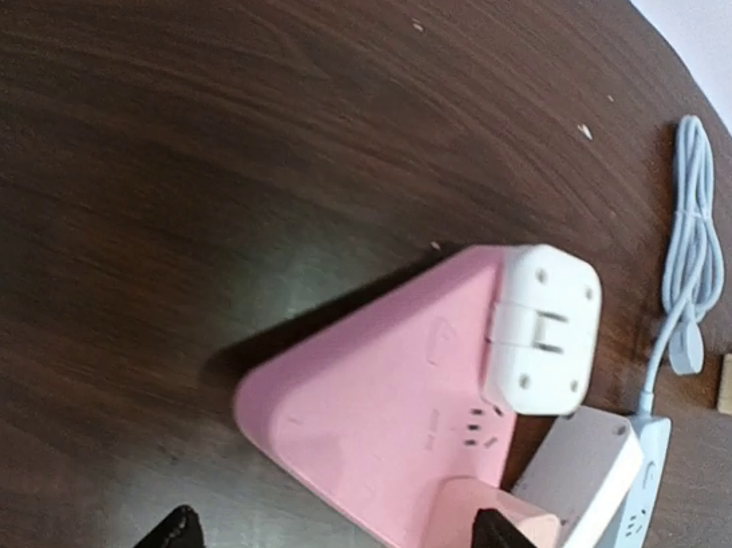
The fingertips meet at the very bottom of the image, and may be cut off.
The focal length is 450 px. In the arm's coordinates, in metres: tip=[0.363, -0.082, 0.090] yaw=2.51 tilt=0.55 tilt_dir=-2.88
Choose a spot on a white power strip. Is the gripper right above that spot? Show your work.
White power strip: at (578, 477)
Spot straight below the gripper: (294, 478)
Error right in the image ≈ 0.151 m
Error up in the image ≈ -0.037 m
Image right, in the arm's axes = (cos(yaw), sin(yaw)) = (cos(2.51), sin(2.51)) = (-0.807, 0.590)
Image up, in the arm's axes = (-sin(yaw), cos(yaw)) = (-0.590, -0.807)
Move = error right × image right + error up × image up = 0.151 × (-0.807, 0.590) + (-0.037) × (-0.590, -0.807) = (-0.100, 0.119) m
Target = tip + move = (0.363, -0.082) + (-0.100, 0.119) = (0.263, 0.037) m
Distance to move = √((-0.100)² + 0.119²) = 0.155 m
Lined up (within 0.02 m)? 0.155 ≥ 0.02, so no
